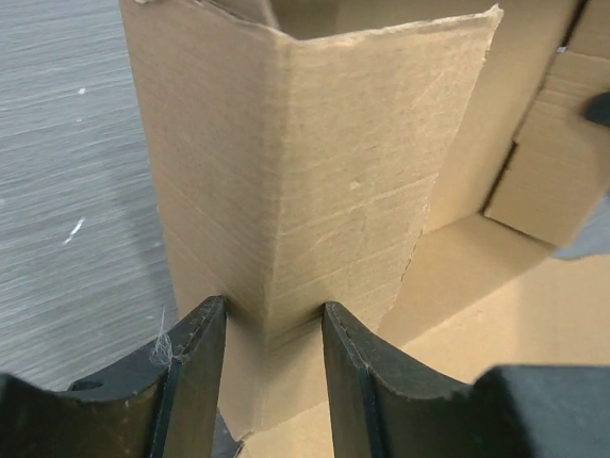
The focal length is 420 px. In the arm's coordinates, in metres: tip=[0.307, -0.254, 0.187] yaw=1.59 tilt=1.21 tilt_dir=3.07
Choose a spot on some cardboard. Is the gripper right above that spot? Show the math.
Cardboard: pixel (560, 170)
Spot straight below the gripper: (270, 305)
Error right in the image ≈ 0.208 m
Error up in the image ≈ 0.112 m
Image right, in the arm's axes = (cos(yaw), sin(yaw)) = (cos(1.59), sin(1.59)) = (-0.019, 1.000)
Image up, in the arm's axes = (-sin(yaw), cos(yaw)) = (-1.000, -0.019)
Move = error right · image right + error up · image up = 0.208 · (-0.019, 1.000) + 0.112 · (-1.000, -0.019) = (-0.116, 0.206) m
Goal = tip + move = (0.307, -0.254) + (-0.116, 0.206) = (0.191, -0.048) m
Distance to move = √((-0.116)² + 0.206²) = 0.236 m
Lined up (within 0.02 m)? 0.236 ≥ 0.02, so no
